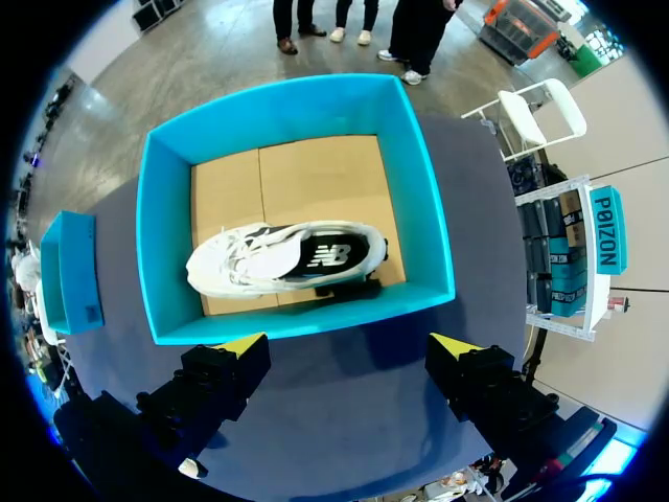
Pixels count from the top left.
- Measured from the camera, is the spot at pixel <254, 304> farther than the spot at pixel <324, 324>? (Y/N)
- Y
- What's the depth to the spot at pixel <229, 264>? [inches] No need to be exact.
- about 10 inches
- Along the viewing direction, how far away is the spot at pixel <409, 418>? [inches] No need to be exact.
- about 14 inches
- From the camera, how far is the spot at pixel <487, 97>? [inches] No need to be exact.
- about 51 inches
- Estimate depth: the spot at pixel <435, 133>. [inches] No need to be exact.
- about 15 inches
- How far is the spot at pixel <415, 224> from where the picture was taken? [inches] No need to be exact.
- about 11 inches
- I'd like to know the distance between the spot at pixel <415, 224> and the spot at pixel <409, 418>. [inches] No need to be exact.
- about 15 inches
